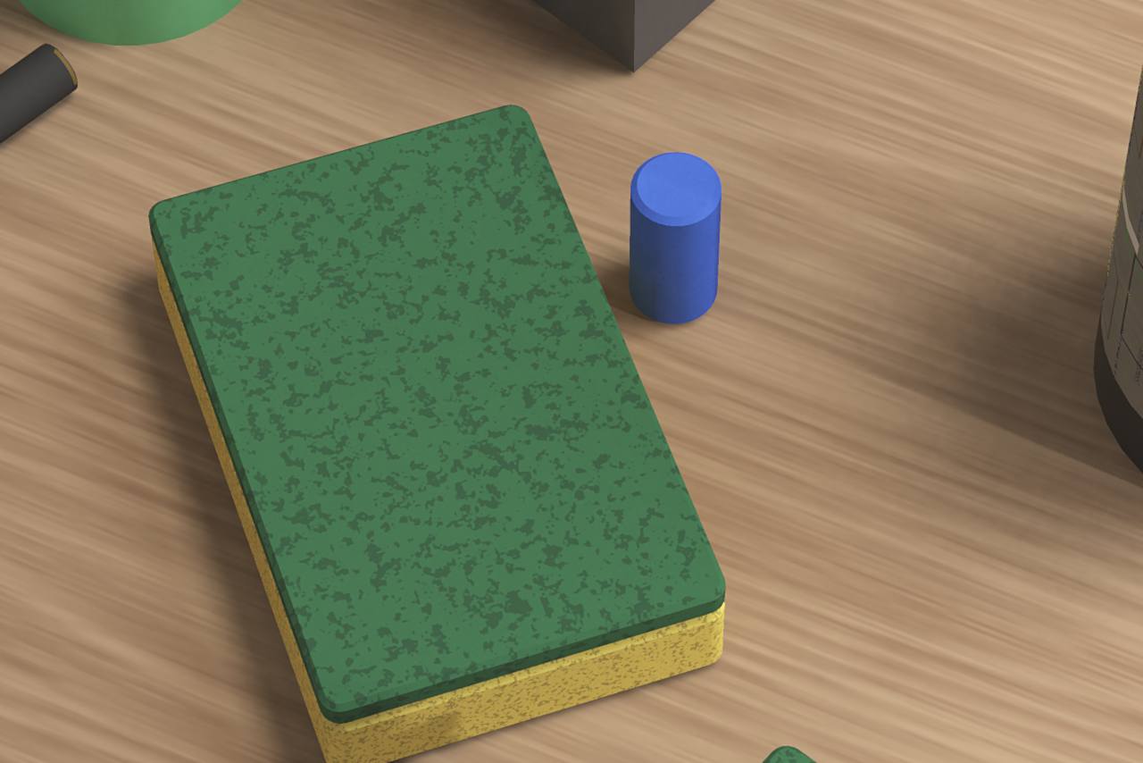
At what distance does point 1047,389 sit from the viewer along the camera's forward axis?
78.9 centimetres

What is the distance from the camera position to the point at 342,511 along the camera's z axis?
2.448ft

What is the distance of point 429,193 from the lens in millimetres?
783

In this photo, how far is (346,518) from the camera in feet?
2.44

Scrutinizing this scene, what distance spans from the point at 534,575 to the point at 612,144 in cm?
11.2

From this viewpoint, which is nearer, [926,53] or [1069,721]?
[1069,721]

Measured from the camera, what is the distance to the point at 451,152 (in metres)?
0.79

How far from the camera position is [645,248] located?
2.556 ft

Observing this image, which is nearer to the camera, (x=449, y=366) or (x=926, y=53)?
(x=449, y=366)

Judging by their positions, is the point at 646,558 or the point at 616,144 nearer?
the point at 646,558

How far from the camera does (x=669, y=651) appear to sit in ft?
2.45

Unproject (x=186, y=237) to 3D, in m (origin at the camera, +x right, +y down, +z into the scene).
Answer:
(-0.068, -0.026, 0.778)

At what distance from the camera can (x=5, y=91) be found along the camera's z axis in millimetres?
813

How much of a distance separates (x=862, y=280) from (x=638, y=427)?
0.07 m

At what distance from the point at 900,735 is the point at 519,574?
7.2 cm

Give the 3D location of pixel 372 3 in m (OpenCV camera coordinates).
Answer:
(-0.038, -0.072, 0.838)

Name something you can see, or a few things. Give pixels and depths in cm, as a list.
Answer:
- sponge (435,438): 75.4 cm

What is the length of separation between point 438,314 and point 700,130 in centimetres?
7.9
